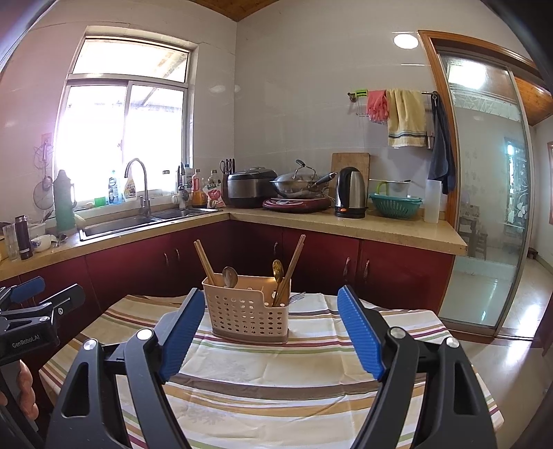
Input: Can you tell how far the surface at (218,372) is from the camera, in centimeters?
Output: Roughly 35.2 cm.
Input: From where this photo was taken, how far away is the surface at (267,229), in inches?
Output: Roughly 40.2 in.
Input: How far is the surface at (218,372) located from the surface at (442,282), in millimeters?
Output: Roughly 773 mm.
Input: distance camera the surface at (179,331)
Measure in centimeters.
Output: Roughly 8.3 cm.
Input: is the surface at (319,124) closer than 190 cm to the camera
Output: Yes.
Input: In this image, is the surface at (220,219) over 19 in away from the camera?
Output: Yes.
